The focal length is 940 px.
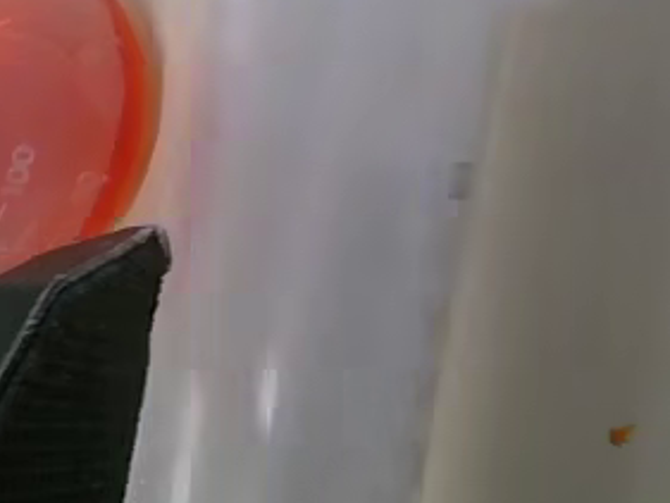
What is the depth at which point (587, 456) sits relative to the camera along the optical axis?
12.3 cm

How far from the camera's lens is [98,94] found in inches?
6.46

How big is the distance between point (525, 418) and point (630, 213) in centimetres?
3.1

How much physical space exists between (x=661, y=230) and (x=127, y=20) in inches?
4.00

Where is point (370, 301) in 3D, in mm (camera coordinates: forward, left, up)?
(129, -5, -7)

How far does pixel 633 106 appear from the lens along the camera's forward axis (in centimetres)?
12.3

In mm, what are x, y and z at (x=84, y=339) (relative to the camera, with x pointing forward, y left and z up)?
(79, 20, -7)

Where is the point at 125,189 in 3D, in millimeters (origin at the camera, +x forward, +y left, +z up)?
(174, 38, 11)

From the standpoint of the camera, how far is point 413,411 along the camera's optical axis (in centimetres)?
13.1

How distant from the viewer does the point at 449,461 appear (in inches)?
5.06

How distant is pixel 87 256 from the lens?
3.33 inches

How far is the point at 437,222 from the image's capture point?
0.422 feet

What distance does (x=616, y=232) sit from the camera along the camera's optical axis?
0.122m

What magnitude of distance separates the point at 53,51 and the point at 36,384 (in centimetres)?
10.2

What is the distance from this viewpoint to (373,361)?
0.130 metres
